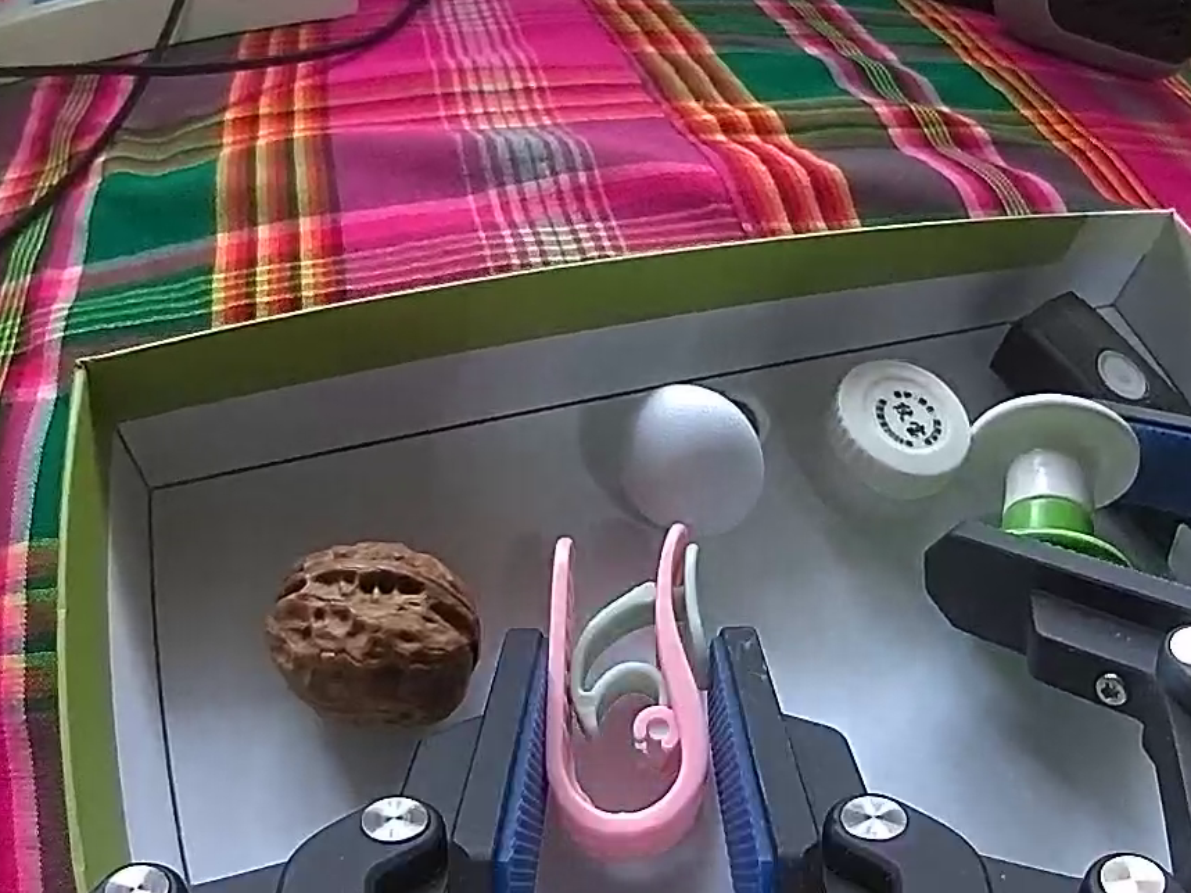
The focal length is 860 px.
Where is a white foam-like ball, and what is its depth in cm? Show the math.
Position in the image: (693, 462)
Edge pixels: (626, 440), (763, 480)
Apparent size = √((763 − 626)² + (480 − 440)²) = 143 px
Physical size ≈ 2.3 cm
Distance from the camera = focal length × physical size / apparent size = 860 × 2.3 / 143 = 13.8 cm
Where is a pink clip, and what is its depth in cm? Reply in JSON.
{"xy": [670, 731], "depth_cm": 10.9}
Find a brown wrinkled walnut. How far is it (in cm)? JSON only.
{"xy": [369, 624], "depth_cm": 10.6}
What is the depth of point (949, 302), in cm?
17.6
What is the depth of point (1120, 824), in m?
0.12
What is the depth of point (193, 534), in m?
0.13
